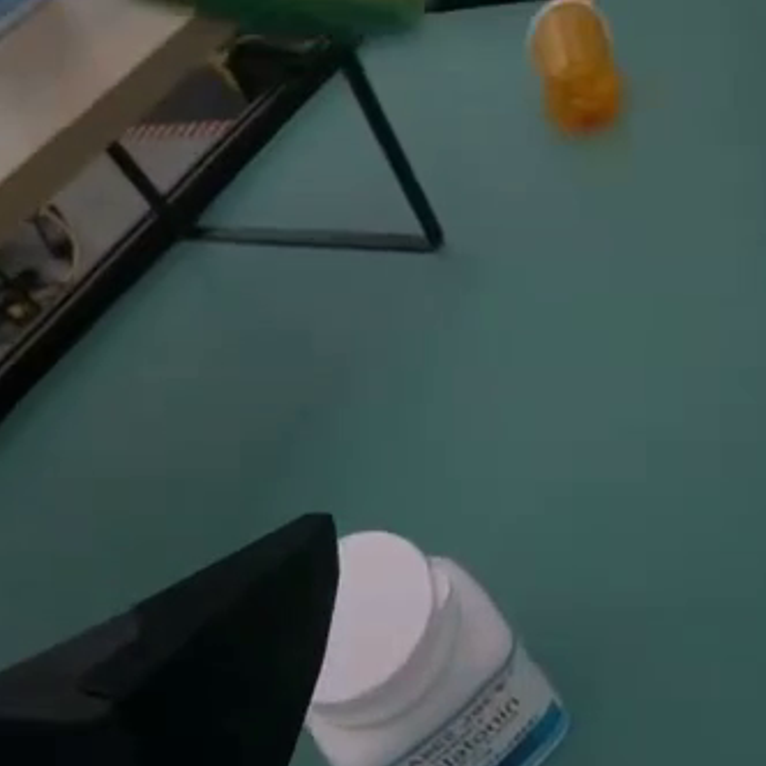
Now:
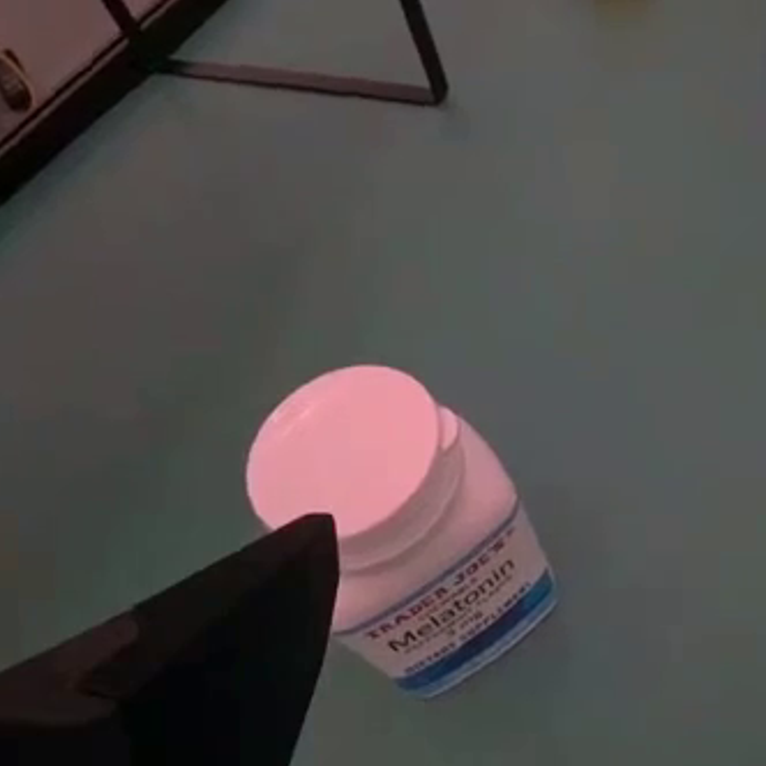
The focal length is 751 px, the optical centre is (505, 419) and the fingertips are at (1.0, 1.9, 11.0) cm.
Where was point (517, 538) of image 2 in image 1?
[520, 676]
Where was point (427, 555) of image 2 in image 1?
[432, 705]
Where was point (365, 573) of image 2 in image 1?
[374, 726]
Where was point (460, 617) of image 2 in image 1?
[471, 755]
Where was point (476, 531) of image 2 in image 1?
[477, 676]
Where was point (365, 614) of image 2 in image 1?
[379, 763]
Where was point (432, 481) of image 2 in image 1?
[429, 639]
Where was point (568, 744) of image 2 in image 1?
out of view
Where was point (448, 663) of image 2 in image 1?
out of view
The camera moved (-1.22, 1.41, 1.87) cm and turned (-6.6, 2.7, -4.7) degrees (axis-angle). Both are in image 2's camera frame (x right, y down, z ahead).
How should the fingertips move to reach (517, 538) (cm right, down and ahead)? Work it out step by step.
In image 1: (520, 676)
Lens distortion: small
Without the rotation = (520, 676) rotated by (6.6, -2.7, 4.7) degrees = (468, 582)
Parallax in x = 468 - 517 = -49 px
Pixels from centre = 468 - 505 = -37 px
Depth = (focal length * move right - pixels from centre * move ahead) / parallax = (751 * (-1.22) - (-37) * 1.87) / (-49) = (-916.22 - (-69.19)) / (-49) = -847.03 / (-49) = 17.3 cm
Right of the camera = (x - centre x) * depth / focal length = (517 - 505) * 17.3 / 751 = 0.3 cm
Down from the camera = (y - centre y) * depth / focal length = (538 - 419) * 17.3 / 751 = 2.7 cm
From the fingertips = (right, down, depth) - fingertips = (0.3, 2.7, 17.3) - (1.0, 1.9, 11.0) = (-0.7, 0.8, 6.3) cm
Between the fingers? no
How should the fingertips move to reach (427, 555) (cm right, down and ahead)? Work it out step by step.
In image 1: (432, 705)
Lens distortion: small
Without the rotation = (432, 705) rotated by (6.6, -2.7, 4.7) degrees = (380, 603)
Parallax in y = 603 - 555 = 48 px
Pixels from centre = 603 - 419 = 184 px
Depth = (focal length * move down - pixels from centre * move ahead) / parallax = (751 * 1.41 - 184 * 1.87) / 48 = (1058.91 - 344.08) / 48 = 714.83 / 48 = 14.9 cm
Right of the camera = (x - centre x) * depth / focal length = (427 - 505) * 14.9 / 751 = -1.5 cm
Down from the camera = (y - centre y) * depth / focal length = (555 - 419) * 14.9 / 751 = 2.7 cm
From the fingertips = (right, down, depth) - fingertips = (-1.5, 2.7, 14.9) - (1.0, 1.9, 11.0) = (-2.5, 0.8, 3.9) cm
Between the fingers? no
